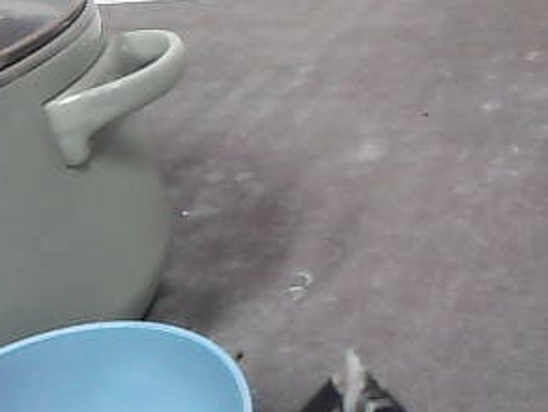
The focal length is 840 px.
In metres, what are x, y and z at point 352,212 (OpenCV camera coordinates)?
(0.041, 0.003, 0.436)

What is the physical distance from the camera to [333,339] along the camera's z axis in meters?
0.35

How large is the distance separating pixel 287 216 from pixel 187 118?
171mm

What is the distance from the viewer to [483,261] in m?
0.38

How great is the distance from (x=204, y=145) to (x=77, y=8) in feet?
0.73

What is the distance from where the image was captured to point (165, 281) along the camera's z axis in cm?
41.4

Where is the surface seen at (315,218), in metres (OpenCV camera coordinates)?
(0.021, 0.006, 0.438)

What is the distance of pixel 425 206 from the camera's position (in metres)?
0.43

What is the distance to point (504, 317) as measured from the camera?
0.34 metres

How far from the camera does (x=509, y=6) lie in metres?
0.66

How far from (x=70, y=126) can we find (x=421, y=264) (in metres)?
0.17

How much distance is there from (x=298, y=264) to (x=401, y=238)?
5.2 centimetres

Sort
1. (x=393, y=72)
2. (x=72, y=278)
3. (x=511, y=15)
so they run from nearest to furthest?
(x=72, y=278), (x=393, y=72), (x=511, y=15)

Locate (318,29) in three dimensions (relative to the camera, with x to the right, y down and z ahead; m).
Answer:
(0.038, -0.147, 0.704)

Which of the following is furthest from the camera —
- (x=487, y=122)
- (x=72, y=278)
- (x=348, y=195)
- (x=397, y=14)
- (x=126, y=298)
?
(x=397, y=14)

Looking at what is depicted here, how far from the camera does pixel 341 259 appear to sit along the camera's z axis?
401mm

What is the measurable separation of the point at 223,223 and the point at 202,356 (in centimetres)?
18.5

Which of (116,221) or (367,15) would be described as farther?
(367,15)

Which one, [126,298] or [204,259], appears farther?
[204,259]

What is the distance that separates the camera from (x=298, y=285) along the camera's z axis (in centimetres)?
38.8

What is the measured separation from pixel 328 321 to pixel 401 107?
218 millimetres

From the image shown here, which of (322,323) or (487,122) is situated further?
(487,122)

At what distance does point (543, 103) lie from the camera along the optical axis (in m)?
0.50
